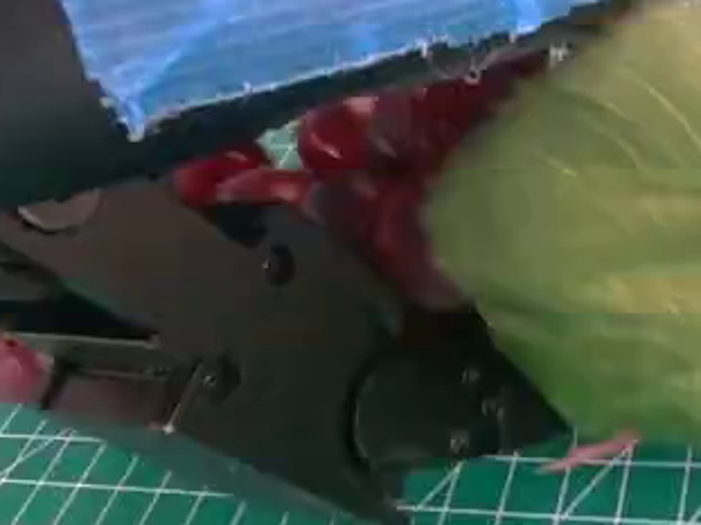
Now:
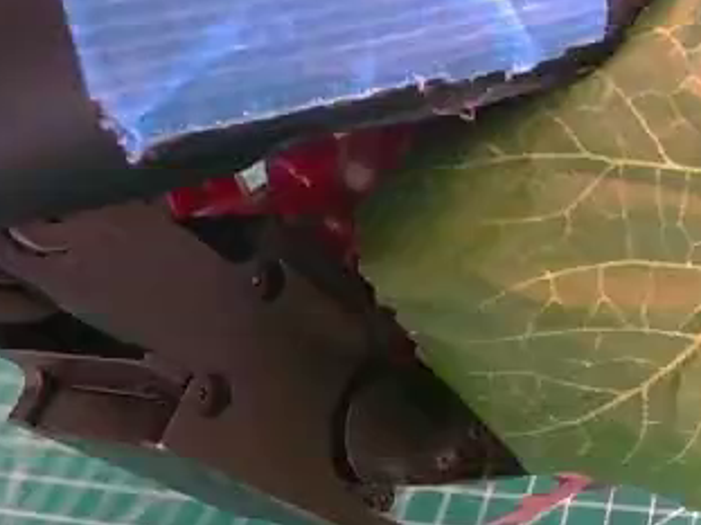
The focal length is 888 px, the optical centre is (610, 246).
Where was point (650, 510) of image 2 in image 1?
hidden
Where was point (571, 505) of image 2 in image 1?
hidden
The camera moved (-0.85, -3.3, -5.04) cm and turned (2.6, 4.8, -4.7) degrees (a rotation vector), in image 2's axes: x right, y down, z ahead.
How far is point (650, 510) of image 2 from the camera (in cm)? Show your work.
Match in image 1: hidden, so can't triangulate
Estimated depth ≈ 20.3 cm
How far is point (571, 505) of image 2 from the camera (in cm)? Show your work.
Match in image 1: hidden, so can't triangulate
Estimated depth ≈ 20.7 cm
